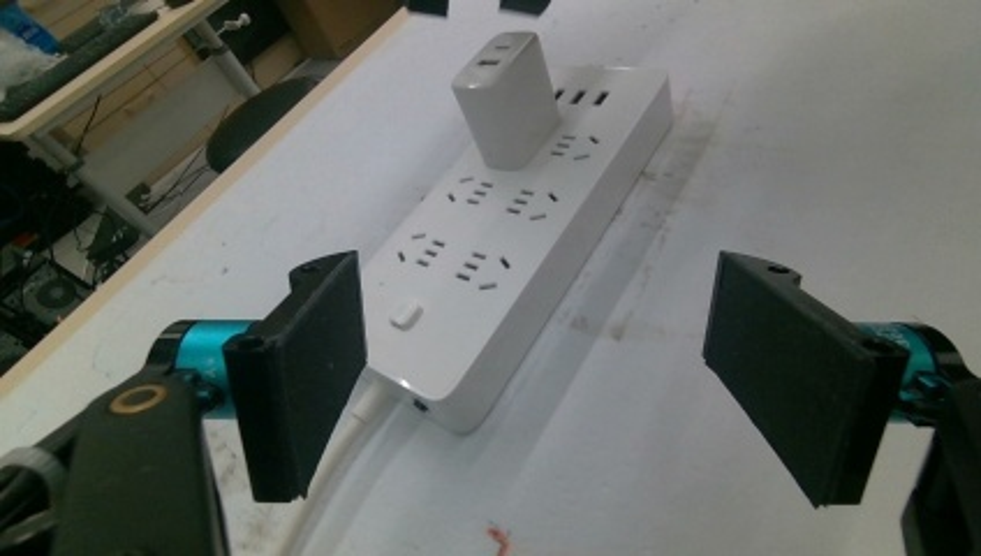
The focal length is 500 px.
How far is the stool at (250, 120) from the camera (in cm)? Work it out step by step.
Actual size: about 28.9 cm
Opposite edges: (208, 160), (297, 77)
Apparent size = sqrt((297 - 208)^2 + (160 - 77)^2) = 122 px
Distance from the camera = focal length * actual size / apparent size = 500 * 28.9 / 122 = 118.4 cm
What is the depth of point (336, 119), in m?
0.439
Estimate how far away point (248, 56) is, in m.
2.367
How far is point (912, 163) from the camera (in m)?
0.217
